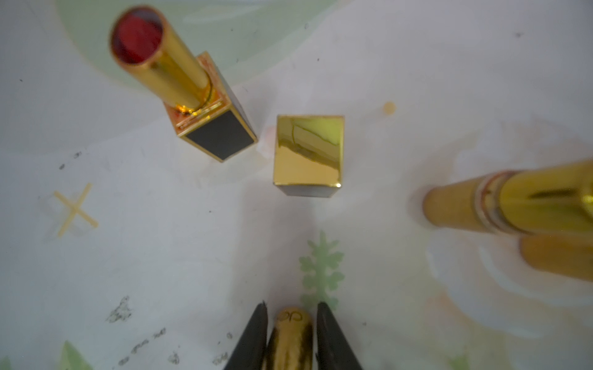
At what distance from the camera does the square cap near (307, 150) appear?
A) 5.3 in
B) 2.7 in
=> B) 2.7 in
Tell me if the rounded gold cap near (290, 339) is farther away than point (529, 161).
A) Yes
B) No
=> B) No
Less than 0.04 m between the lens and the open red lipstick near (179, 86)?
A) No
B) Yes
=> A) No
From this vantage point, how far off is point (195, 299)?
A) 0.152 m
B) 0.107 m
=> B) 0.107 m
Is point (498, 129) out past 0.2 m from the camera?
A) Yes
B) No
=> B) No
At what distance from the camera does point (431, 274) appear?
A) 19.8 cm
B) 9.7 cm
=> B) 9.7 cm
